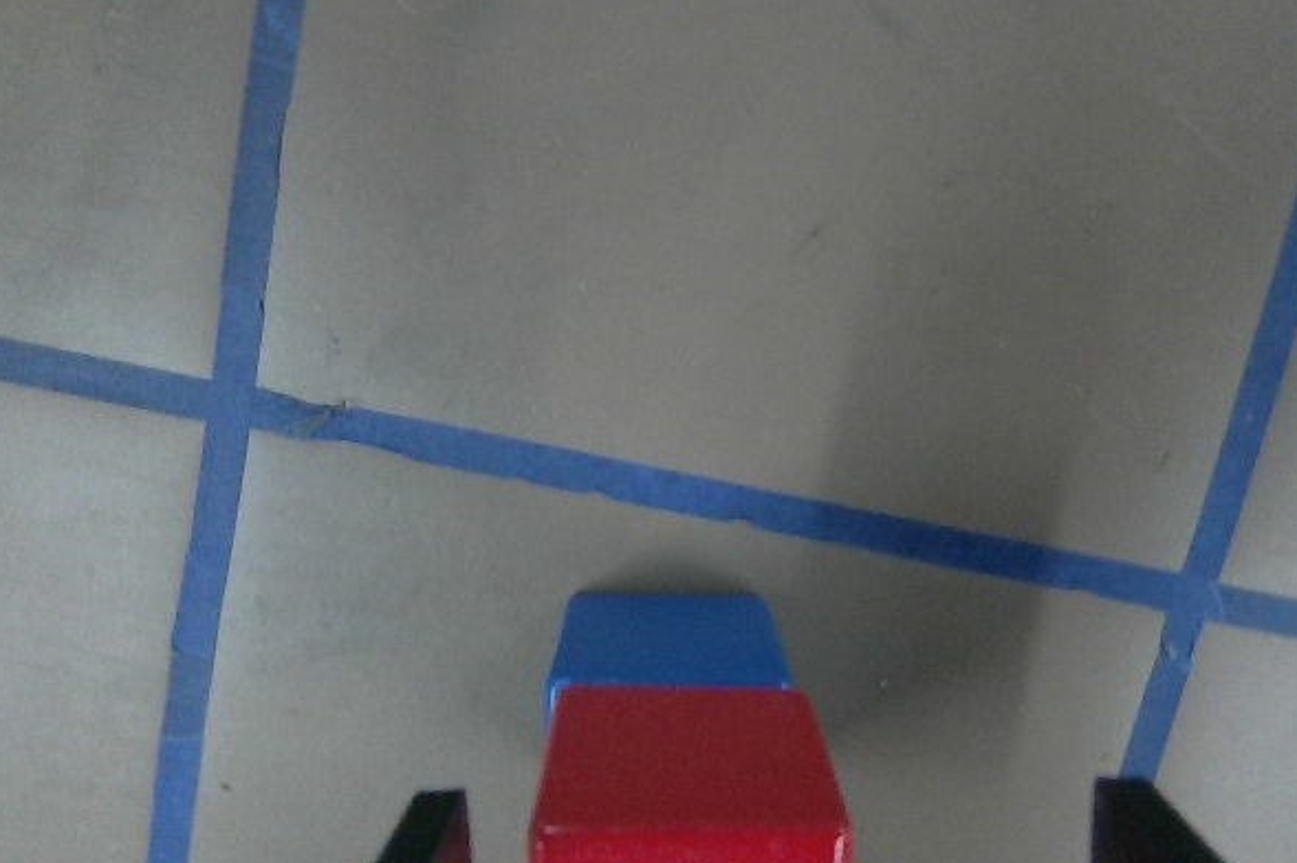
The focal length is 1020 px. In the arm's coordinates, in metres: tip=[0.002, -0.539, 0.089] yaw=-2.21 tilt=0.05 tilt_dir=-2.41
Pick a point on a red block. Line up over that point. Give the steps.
Red block: pixel (690, 826)
Going straight down, the gripper lands at: (773, 804)
Gap right in the picture: about -0.013 m
Gap up in the picture: about -0.001 m
Picture right, in the arm's axes = (cos(yaw), sin(yaw)) = (cos(-2.21), sin(-2.21)) = (-0.597, -0.803)
Picture up, in the arm's axes = (-sin(yaw), cos(yaw)) = (0.803, -0.597)
Move = gap right * picture right + gap up * picture up = -0.013 * (-0.597, -0.803) + (-0.001) * (0.803, -0.597) = (0.007, 0.011) m
Target = tip + move = (0.002, -0.539) + (0.007, 0.011) = (0.009, -0.528) m
Length of the move = sqrt(0.007^2 + 0.011^2) = 0.013 m
Lined up before the move (within 0.02 m)? 0.013 < 0.02, so yes
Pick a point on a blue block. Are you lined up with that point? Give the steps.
Blue block: pixel (622, 639)
Going straight down, the gripper lands at: (773, 804)
Gap right in the picture: about -0.025 m
Gap up in the picture: about 0.007 m
Picture right, in the arm's axes = (cos(yaw), sin(yaw)) = (cos(-2.21), sin(-2.21)) = (-0.597, -0.803)
Picture up, in the arm's axes = (-sin(yaw), cos(yaw)) = (0.803, -0.597)
Move = gap right * picture right + gap up * picture up = -0.025 * (-0.597, -0.803) + 0.007 * (0.803, -0.597) = (0.021, 0.016) m
Target = tip + move = (0.002, -0.539) + (0.021, 0.016) = (0.023, -0.523) m
Length of the move = sqrt(0.021^2 + 0.016^2) = 0.026 m
Lined up (within 0.02 m)? 0.026 >= 0.02, so no
